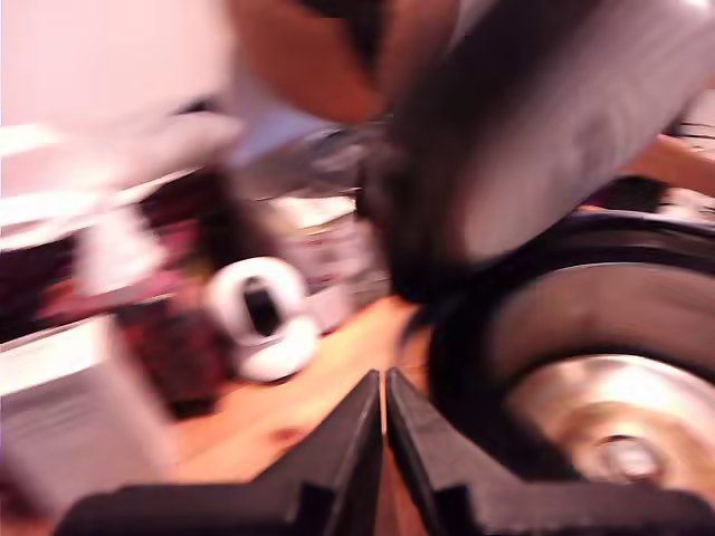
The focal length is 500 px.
How far do you reckon pixel (x=354, y=403) is from pixel (x=350, y=412), in inches? Digits only. Answer: 0.2
Quick one: how much further out is pixel (x=354, y=403) than pixel (x=447, y=453), in inches? Digits only. Answer: 0.9
Estimate how far from the lens pixel (x=284, y=518) is. Use inches. Digits only. Answer: 2.1
For pixel (x=327, y=430) and pixel (x=306, y=503), whose distance to the camera is larger? Answer: pixel (x=327, y=430)
Pixel (x=422, y=420) from pixel (x=447, y=453), distance, in inches? Digits only. Answer: 0.5
Now find how far pixel (x=327, y=430) is from pixel (x=284, y=518). Use inches. Digits only. Answer: 1.7
Give me the depth of pixel (x=350, y=412). Use inches. Digits only. Answer: 4.1
What's the camera depth reading for pixel (x=422, y=420), in inches? Digits only. Answer: 3.9
